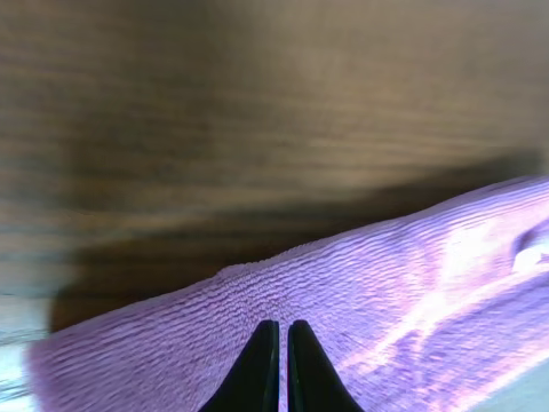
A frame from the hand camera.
<question>At what distance from the camera does the spot at (227,123) appear? Roughly is fine. Tell me briefly.</question>
<answer>Around 6in.</answer>
<question>Say the depth of the spot at (476,137). Roughly is fine. Tell me briefly.</question>
<answer>It's 9in away.</answer>
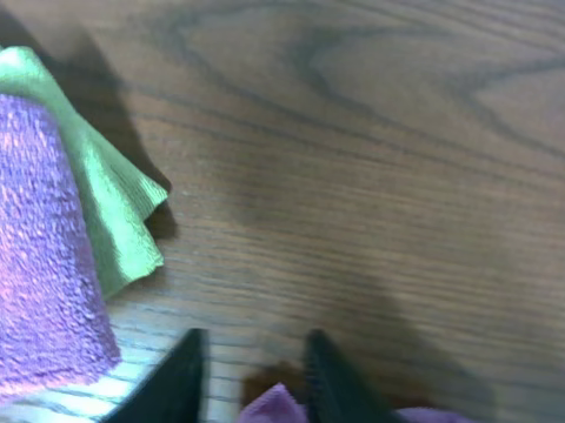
<question>At what distance from the camera does the spot at (64,107) appear? Roughly is fine. Tell me briefly.</question>
<answer>Around 7in.</answer>
<question>Say the depth of the spot at (401,291). Roughly is fine. Tell me briefly.</question>
<answer>It's 10in away.</answer>
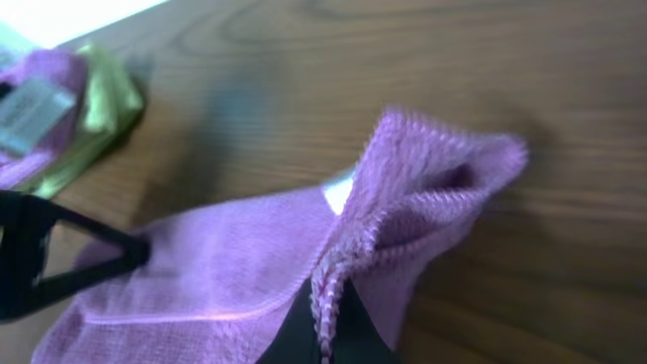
<question>At what distance from the camera does the spot at (449,78) appear? Roughly is fine. Tell me briefly.</question>
<answer>Around 7in.</answer>
<question>Say the depth of the spot at (432,74). Roughly is fine. Tell me briefly.</question>
<answer>It's 7in away.</answer>
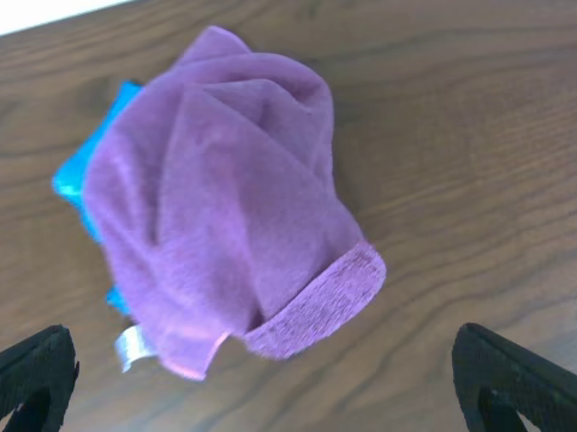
<question>At what distance from the camera does the spot at (159,312) appear? Roughly is fine. Tell me briefly.</question>
<answer>Around 9in.</answer>
<question>Say the depth of the spot at (100,54). Roughly is fine. Tell me briefly.</question>
<answer>It's 12in away.</answer>
